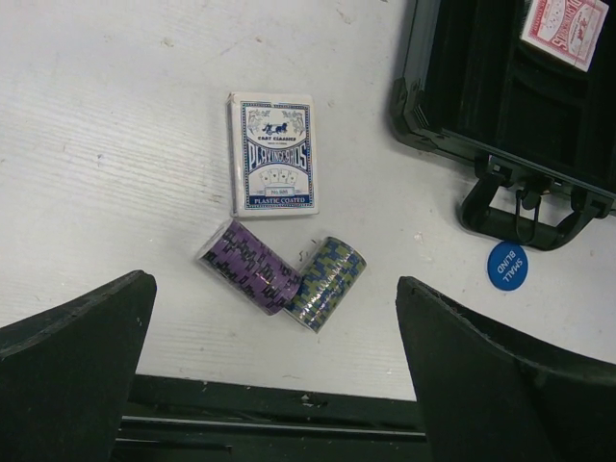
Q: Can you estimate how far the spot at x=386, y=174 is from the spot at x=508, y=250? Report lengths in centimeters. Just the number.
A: 15.3
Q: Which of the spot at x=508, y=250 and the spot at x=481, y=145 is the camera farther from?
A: spot at x=508, y=250
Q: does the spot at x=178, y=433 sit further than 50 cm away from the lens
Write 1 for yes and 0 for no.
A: 0
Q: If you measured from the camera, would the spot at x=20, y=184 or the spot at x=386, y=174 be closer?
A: spot at x=20, y=184
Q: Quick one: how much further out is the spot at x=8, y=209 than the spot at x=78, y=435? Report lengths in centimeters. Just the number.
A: 17.1
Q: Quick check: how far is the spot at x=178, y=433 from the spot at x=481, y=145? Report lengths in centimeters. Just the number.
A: 32.8
